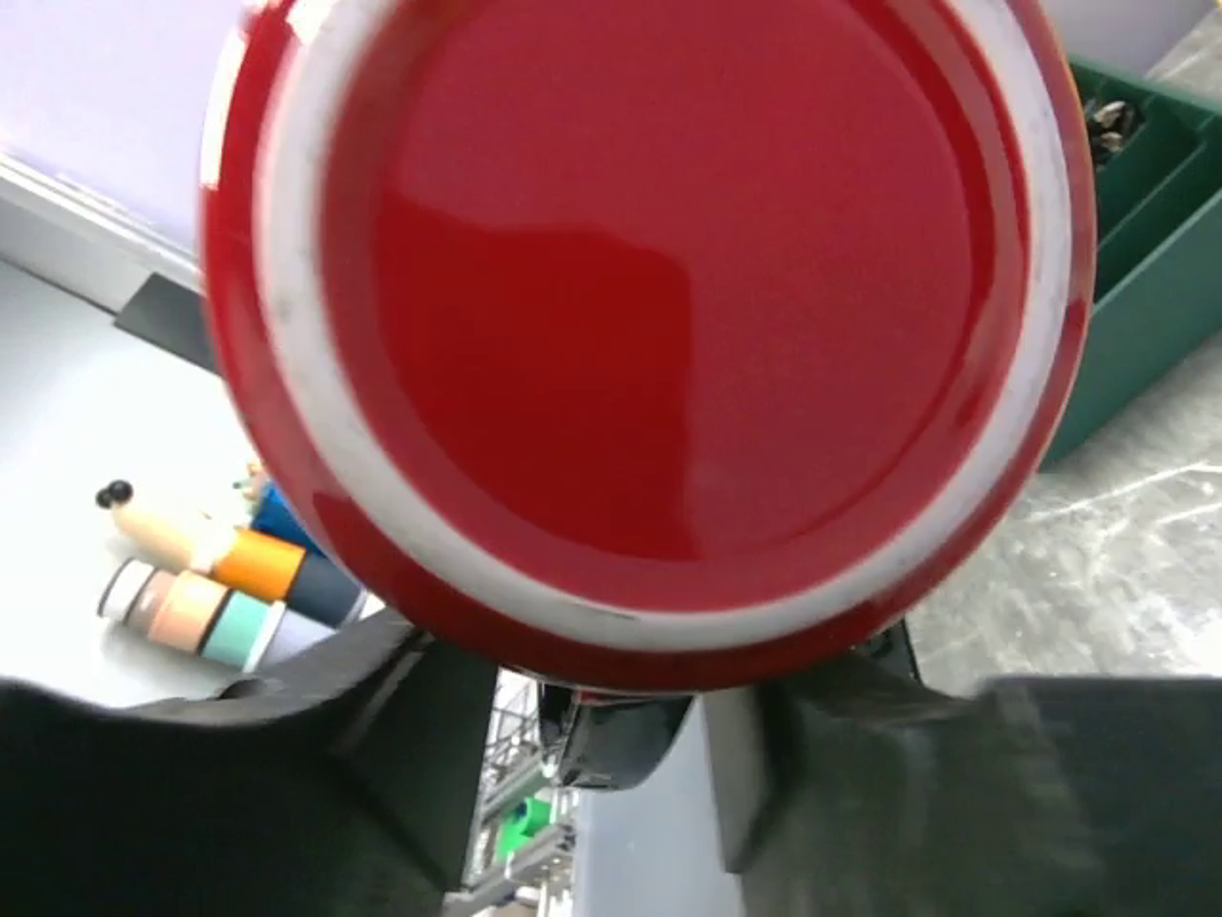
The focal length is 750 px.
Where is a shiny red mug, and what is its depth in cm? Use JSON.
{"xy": [646, 325], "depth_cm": 7.4}
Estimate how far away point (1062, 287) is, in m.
0.078
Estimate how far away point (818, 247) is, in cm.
7.5
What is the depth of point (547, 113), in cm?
6.9
